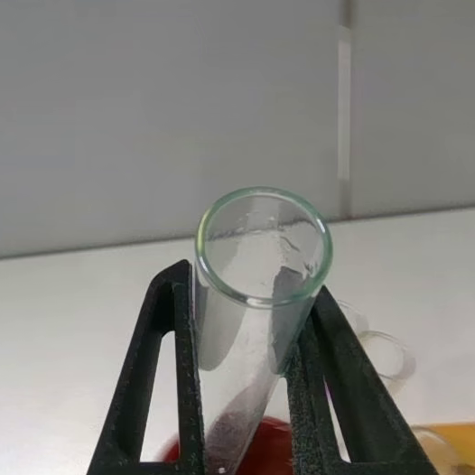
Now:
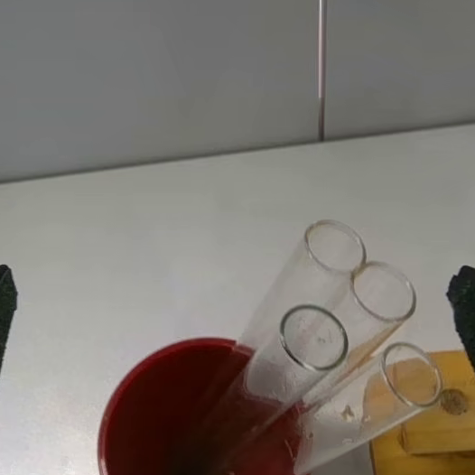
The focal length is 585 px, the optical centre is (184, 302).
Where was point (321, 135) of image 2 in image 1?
[347, 215]
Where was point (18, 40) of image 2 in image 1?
[74, 136]
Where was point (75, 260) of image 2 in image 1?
[117, 328]
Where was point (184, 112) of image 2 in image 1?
[220, 195]
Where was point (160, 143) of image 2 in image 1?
[196, 221]
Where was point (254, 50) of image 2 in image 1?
[284, 144]
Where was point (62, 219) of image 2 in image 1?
[106, 290]
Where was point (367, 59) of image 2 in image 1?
[387, 152]
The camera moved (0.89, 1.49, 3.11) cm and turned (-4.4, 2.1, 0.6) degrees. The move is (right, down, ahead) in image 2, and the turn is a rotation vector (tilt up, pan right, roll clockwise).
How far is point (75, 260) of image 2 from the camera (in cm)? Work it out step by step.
In image 1: (117, 328)
Lens distortion: small
Corrected for the turn = (117, 328) rotated by (4.4, -2.1, -0.6) degrees = (95, 284)
Shift in y = 284 − 260 = 24 px
Pixels from centre = 284 − 302 = -18 px
Depth = (focal length × move down − pixels from centre × move ahead) / shift = (585 × 1.49 − (-18) × 3.11) / 24 = (871.65 − (-55.98)) / 24 = 927.63 / 24 = 38.7 cm
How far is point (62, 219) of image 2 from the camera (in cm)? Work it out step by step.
In image 1: (106, 290)
Lens distortion: small
Corrected for the turn = (106, 290) rotated by (4.4, -2.1, -0.6) degrees = (83, 246)
Shift in y = 246 − 219 = 27 px
Pixels from centre = 246 − 302 = -56 px
Depth = (focal length × move down − pixels from centre × move ahead) / shift = (585 × 1.49 − (-56) × 3.11) / 27 = (871.65 − (-174.16)) / 27 = 1045.81 / 27 = 38.7 cm
